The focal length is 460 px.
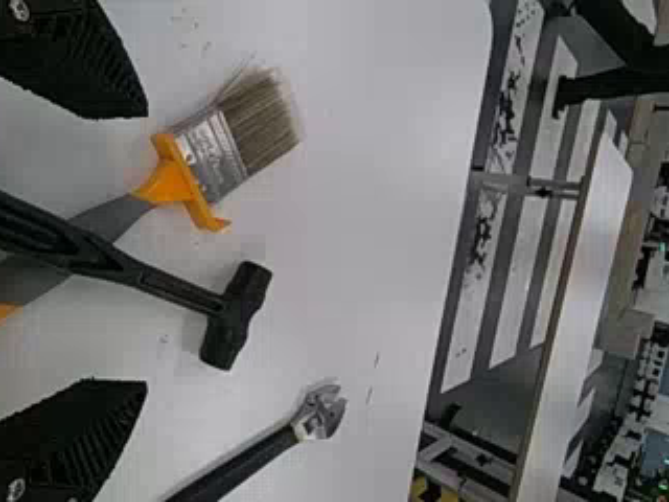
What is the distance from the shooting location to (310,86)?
32.3 centimetres

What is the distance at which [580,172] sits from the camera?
4.014 metres

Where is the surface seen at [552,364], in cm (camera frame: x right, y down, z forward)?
(54.4, 28.5, 115.2)

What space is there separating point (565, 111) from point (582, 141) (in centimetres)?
65.9

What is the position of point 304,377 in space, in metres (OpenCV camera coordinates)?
(-0.026, 0.107, 0.382)

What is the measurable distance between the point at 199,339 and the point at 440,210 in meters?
0.318

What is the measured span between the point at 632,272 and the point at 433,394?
5.212 m

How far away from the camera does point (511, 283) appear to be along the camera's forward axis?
3144 millimetres

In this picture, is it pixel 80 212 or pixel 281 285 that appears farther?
pixel 281 285

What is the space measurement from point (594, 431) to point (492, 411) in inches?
245.70

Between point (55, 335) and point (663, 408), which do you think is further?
point (663, 408)

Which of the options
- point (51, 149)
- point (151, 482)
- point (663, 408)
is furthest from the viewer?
point (663, 408)

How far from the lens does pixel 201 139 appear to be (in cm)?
25.1

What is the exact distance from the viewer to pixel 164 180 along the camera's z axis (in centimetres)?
24.0

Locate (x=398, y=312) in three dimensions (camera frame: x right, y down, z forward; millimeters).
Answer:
(67, 65, 484)

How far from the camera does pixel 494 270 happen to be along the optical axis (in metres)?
2.854

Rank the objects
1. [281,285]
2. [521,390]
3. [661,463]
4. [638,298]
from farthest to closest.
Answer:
[661,463] → [638,298] → [521,390] → [281,285]

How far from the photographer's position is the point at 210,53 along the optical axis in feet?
0.842

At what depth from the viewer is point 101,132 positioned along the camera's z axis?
0.219 metres

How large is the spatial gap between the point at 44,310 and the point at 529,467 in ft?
4.238

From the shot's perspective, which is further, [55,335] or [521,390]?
[521,390]

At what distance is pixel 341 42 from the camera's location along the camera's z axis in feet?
1.111

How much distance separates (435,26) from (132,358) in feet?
1.277
